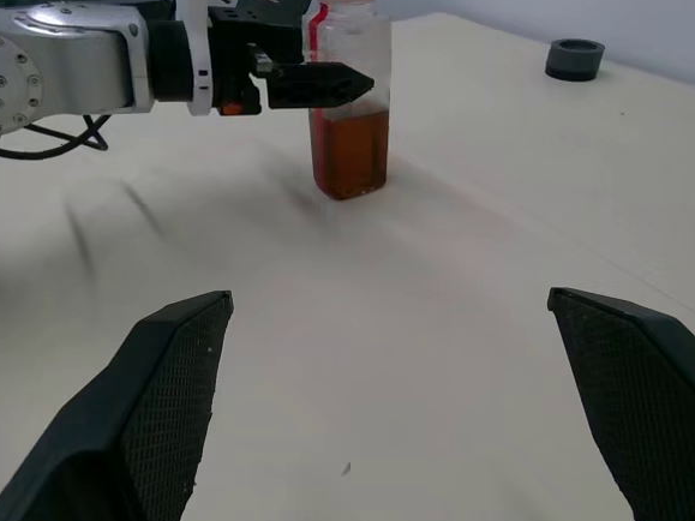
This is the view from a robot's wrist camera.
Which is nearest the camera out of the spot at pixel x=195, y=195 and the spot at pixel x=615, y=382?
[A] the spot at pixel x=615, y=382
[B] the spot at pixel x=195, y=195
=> [A] the spot at pixel x=615, y=382
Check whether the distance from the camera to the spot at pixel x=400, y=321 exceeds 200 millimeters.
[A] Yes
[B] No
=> [A] Yes
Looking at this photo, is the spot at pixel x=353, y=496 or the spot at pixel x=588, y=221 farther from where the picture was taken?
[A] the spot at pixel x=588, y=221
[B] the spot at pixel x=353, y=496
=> [A] the spot at pixel x=588, y=221
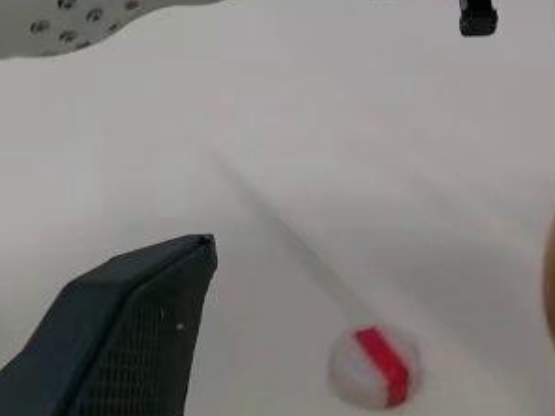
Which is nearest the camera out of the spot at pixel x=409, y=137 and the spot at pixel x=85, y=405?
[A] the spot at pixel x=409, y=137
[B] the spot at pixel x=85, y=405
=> [B] the spot at pixel x=85, y=405
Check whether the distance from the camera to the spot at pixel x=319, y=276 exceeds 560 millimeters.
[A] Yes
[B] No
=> [B] No
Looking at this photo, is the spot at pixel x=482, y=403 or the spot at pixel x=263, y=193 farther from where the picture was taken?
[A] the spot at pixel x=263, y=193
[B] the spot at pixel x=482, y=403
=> [A] the spot at pixel x=263, y=193
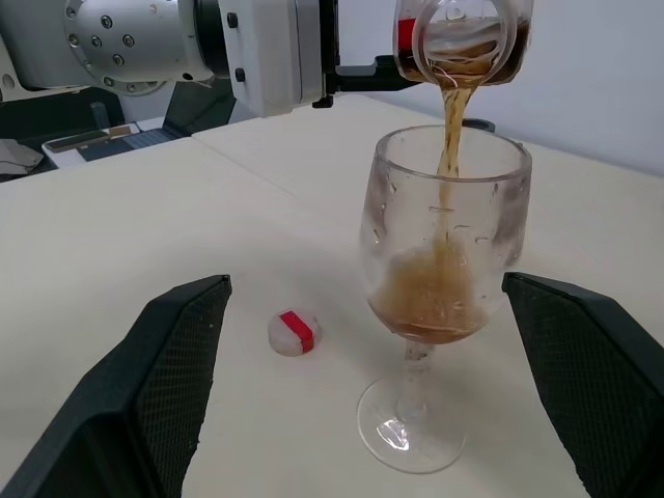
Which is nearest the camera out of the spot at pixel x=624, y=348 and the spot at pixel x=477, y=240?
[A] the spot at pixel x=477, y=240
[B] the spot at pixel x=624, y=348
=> [B] the spot at pixel x=624, y=348
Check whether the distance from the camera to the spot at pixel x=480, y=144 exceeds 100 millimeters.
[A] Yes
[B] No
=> [A] Yes
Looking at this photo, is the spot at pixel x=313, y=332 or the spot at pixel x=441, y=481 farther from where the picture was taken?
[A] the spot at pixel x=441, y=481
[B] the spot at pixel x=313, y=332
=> [B] the spot at pixel x=313, y=332
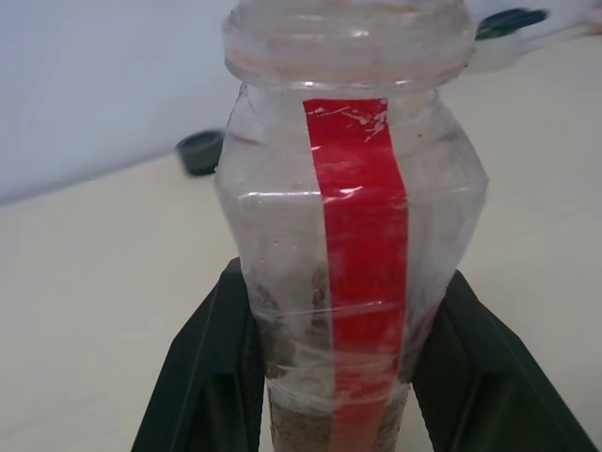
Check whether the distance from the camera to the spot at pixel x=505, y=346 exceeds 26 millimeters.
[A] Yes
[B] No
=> [A] Yes
